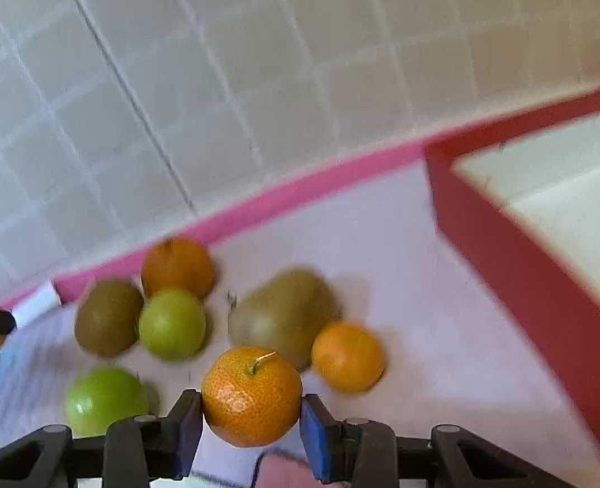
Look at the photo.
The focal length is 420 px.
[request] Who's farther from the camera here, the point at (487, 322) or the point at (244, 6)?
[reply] The point at (244, 6) is farther.
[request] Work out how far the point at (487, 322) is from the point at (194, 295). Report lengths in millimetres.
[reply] approx 204 millimetres
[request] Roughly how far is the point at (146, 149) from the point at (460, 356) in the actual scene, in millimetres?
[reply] Approximately 309 millimetres.
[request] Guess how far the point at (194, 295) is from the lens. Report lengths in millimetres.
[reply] 303 millimetres from the camera.
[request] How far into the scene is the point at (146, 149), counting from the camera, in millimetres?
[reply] The depth is 361 millimetres.
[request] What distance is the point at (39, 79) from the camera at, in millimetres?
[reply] 306 millimetres from the camera.
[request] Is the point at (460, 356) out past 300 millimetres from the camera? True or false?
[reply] false
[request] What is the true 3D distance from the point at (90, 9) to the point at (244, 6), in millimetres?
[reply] roughly 130 millimetres
